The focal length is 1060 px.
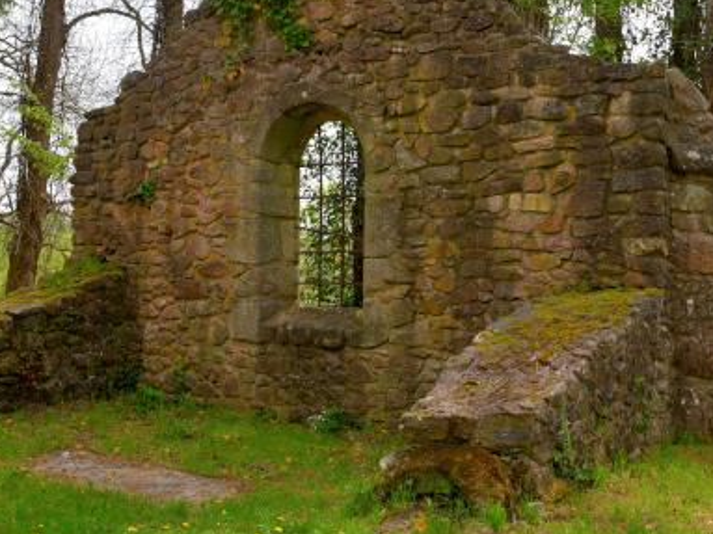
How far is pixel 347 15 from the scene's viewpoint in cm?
886

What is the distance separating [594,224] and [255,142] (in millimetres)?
3352

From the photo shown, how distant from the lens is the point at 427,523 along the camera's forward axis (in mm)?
5026

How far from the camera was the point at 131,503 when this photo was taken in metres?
6.18

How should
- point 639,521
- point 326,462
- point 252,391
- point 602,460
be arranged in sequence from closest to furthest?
1. point 639,521
2. point 602,460
3. point 326,462
4. point 252,391

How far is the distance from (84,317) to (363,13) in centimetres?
394

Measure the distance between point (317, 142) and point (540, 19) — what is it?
2761 millimetres

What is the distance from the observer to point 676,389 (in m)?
7.33

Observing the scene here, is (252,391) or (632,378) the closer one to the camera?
(632,378)

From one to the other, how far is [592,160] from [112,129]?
17.4 feet

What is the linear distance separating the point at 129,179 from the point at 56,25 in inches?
290

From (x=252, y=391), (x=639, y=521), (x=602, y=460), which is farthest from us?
(x=252, y=391)

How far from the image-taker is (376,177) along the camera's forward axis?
28.3ft

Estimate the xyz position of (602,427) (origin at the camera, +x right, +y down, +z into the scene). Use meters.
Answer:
(1.40, 0.91, 6.13)

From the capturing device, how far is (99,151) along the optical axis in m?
10.8

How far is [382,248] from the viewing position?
28.2 ft

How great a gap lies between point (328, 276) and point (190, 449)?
9.90 ft

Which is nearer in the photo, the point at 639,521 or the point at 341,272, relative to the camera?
the point at 639,521

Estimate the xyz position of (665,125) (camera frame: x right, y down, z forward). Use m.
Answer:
(2.11, -0.97, 7.23)

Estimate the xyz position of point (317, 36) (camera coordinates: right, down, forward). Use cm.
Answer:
(-34, -199, 906)

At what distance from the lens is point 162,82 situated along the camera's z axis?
405 inches

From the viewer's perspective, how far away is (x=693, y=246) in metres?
7.30

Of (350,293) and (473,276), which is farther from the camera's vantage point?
(350,293)
